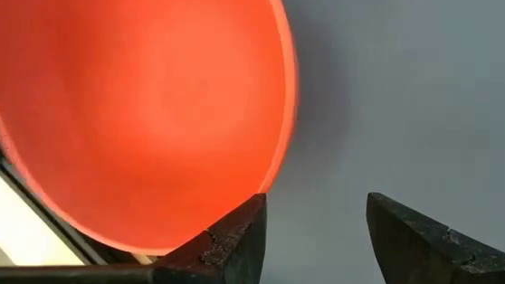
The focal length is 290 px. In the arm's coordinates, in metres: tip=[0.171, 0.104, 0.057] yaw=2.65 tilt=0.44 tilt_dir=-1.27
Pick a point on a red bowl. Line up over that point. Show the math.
Red bowl: pixel (147, 102)
Where the gripper would land: (343, 182)
Offset right in the image ≈ -0.115 m
Offset up in the image ≈ 0.049 m
Image right, in the arm's axes = (cos(yaw), sin(yaw)) = (cos(2.65), sin(2.65)) = (-0.882, 0.472)
Image up, in the arm's axes = (-sin(yaw), cos(yaw)) = (-0.472, -0.882)
Move = offset right × image right + offset up × image up = -0.115 × (-0.882, 0.472) + 0.049 × (-0.472, -0.882) = (0.078, -0.097) m
Goal = tip + move = (0.171, 0.104) + (0.078, -0.097) = (0.249, 0.007) m
Length of the move = √(0.078² + (-0.097)²) = 0.124 m
Lined up before the move (within 0.02 m)? 0.124 ≥ 0.02, so no
